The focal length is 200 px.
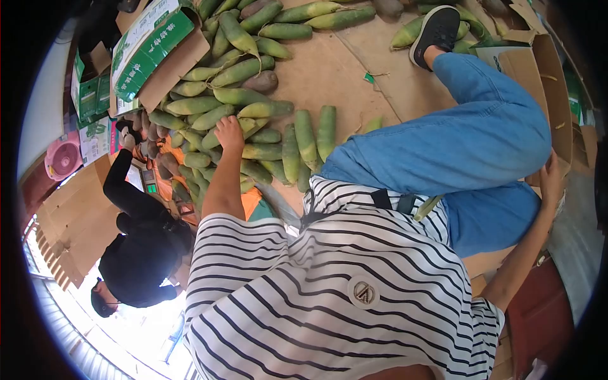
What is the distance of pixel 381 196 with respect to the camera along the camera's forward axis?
27.4cm

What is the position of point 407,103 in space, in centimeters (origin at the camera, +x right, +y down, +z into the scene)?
(29.9, -26.5, 53.8)

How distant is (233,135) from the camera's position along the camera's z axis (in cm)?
48.8

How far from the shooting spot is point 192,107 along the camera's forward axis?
0.529m

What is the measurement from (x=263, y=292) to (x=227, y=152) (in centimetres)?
39.2

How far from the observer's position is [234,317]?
0.120 m

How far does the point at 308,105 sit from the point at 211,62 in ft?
1.224

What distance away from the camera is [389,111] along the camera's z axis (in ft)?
1.874

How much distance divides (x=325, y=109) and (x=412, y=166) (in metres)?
0.385

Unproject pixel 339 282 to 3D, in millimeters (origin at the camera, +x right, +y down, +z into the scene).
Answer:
(20, 82, 150)

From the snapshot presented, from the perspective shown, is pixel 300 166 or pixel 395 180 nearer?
pixel 395 180

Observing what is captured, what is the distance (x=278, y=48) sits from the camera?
1.649 ft

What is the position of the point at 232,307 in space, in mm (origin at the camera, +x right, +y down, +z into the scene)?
(-66, 98, 124)

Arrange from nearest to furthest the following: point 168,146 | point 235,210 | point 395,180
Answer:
point 395,180, point 235,210, point 168,146

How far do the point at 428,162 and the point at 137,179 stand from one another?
1.523m

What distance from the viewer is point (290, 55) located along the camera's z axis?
1.718 feet

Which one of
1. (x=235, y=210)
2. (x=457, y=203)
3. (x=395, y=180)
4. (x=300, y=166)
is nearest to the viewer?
(x=395, y=180)

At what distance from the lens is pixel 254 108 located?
545 mm

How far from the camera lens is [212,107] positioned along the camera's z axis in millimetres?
544

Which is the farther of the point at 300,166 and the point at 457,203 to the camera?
the point at 300,166

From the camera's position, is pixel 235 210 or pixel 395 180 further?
pixel 235 210

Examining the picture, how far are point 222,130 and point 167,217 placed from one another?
0.600 meters

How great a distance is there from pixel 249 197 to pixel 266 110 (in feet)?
1.445
